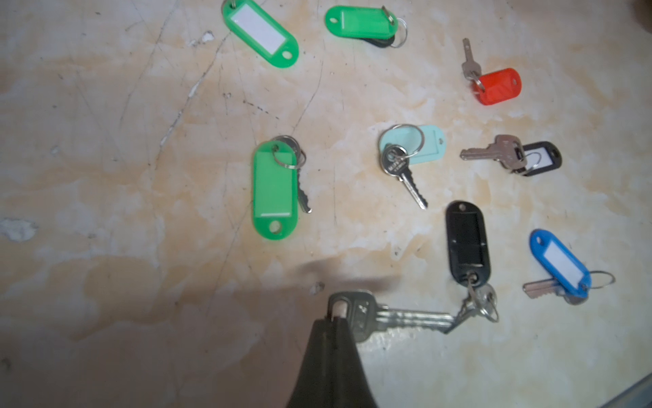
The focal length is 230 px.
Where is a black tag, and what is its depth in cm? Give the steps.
Pixel: (465, 221)
Opposite edges: (448, 245), (486, 242)
Apparent size = sqrt((486 - 448)**2 + (245 - 242)**2) = 38 px
Physical size ~ 2.3 cm
Depth = focal length * physical size / apparent size = 230 * 2.3 / 38 = 13.9 cm
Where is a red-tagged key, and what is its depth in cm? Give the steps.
Pixel: (501, 82)
Opposite edges: (494, 72), (502, 101)
Apparent size = sqrt((502 - 494)**2 + (101 - 72)**2) = 30 px
Physical size ~ 2.1 cm
Depth = focal length * physical size / apparent size = 230 * 2.1 / 30 = 16.1 cm
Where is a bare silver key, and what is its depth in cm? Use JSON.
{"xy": [395, 165], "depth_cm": 14.0}
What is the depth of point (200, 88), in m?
0.122
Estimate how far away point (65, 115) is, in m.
0.104
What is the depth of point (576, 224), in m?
0.172
